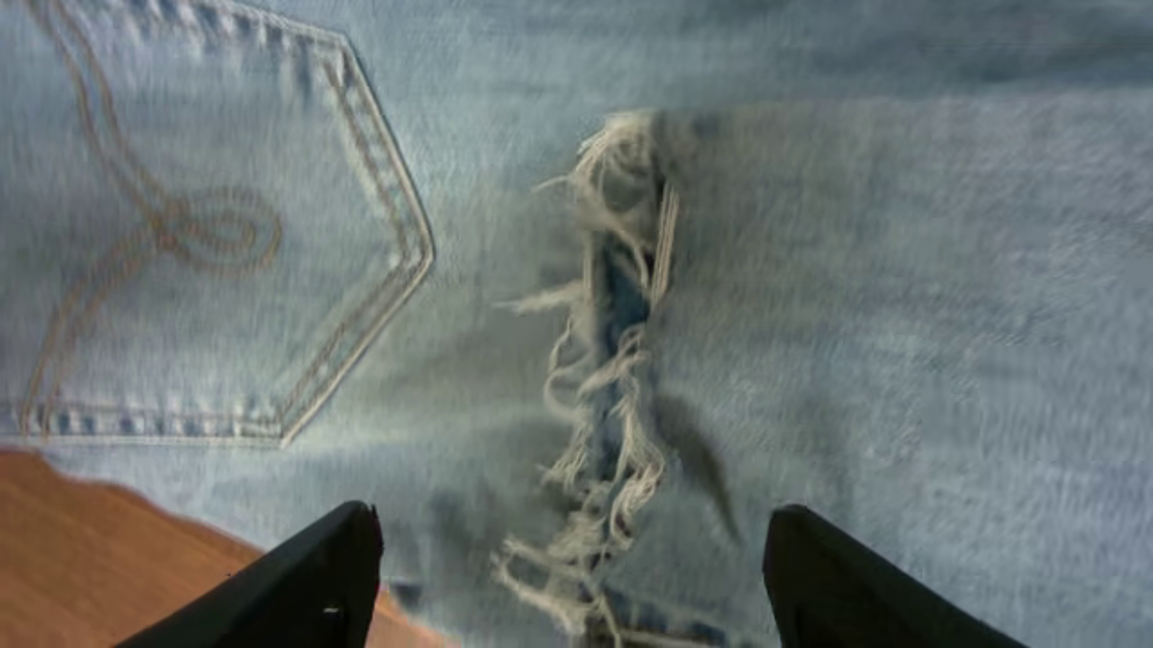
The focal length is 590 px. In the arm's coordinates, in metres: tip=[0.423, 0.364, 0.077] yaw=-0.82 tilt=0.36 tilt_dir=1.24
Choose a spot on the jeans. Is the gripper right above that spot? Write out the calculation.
Jeans: at (802, 285)
Going straight down, the gripper lands at: (610, 430)
Offset right in the picture ≈ 0.045 m
Offset up in the picture ≈ 0.038 m
Picture right, in the arm's axes = (cos(yaw), sin(yaw)) = (cos(-0.82), sin(-0.82)) = (0.682, -0.731)
Picture up, in the arm's axes = (-sin(yaw), cos(yaw)) = (0.731, 0.682)
Move = offset right * picture right + offset up * picture up = 0.045 * (0.682, -0.731) + 0.038 * (0.731, 0.682) = (0.058, -0.007) m
New position = tip + move = (0.423, 0.364) + (0.058, -0.007) = (0.481, 0.357) m
Length of the move = sqrt(0.058^2 + (-0.007)^2) = 0.058 m
Lined up (within 0.02 m)? 0.058 >= 0.02, so no
